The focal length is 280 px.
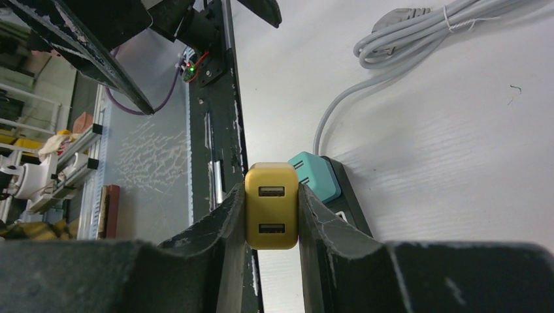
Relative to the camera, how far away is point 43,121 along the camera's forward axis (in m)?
4.151

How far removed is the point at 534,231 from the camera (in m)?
0.211

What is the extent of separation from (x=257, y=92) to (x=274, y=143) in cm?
9.8

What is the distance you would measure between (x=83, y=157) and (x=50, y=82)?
4705 millimetres

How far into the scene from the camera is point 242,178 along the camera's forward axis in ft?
1.352

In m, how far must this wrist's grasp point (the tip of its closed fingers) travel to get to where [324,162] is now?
0.140

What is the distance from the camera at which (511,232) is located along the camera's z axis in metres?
0.219

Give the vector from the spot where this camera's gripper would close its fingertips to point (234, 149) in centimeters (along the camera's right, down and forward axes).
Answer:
(-6.2, -3.0, 28.8)

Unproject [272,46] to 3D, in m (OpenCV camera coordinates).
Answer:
(-0.004, -0.174, 0.443)

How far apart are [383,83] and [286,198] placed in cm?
23.8

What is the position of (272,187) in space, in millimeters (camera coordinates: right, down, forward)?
(-2, 14, 134)

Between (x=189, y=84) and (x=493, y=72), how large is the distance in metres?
0.486

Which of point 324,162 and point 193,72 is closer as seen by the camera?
point 324,162

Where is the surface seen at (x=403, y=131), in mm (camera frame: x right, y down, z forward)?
(131, -27, 288)

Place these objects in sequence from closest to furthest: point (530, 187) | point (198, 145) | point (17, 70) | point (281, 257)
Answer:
point (530, 187) < point (281, 257) < point (198, 145) < point (17, 70)

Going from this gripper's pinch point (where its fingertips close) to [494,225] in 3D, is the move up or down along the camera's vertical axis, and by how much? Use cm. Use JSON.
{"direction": "down", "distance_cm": 3.8}

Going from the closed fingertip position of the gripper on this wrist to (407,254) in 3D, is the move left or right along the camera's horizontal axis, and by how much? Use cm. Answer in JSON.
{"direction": "right", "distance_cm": 1.7}

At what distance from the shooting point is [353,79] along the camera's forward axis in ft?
1.114

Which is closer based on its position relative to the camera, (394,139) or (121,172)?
(394,139)

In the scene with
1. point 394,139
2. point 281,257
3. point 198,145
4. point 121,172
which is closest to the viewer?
point 394,139

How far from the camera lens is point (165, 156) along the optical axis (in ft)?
1.815

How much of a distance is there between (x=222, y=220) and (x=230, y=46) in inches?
18.89

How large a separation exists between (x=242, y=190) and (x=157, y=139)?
0.516 m

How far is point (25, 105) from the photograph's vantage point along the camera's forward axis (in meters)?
4.125

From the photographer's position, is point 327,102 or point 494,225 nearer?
point 494,225

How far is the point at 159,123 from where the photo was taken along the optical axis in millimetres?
601

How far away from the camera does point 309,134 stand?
35.8 centimetres
